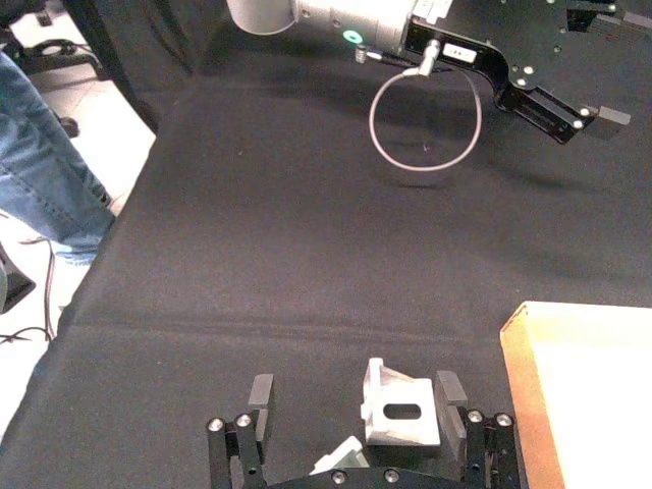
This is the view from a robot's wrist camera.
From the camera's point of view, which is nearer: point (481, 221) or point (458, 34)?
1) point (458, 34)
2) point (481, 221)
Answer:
1
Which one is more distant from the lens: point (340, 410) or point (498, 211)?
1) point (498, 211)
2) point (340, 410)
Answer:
1
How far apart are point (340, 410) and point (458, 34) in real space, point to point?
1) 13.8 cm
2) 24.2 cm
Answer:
2
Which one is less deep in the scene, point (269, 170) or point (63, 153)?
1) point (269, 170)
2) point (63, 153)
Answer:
1
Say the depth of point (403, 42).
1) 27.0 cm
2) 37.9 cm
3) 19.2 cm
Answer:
1
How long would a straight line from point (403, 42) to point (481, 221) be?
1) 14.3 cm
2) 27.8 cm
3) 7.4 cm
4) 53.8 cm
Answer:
1
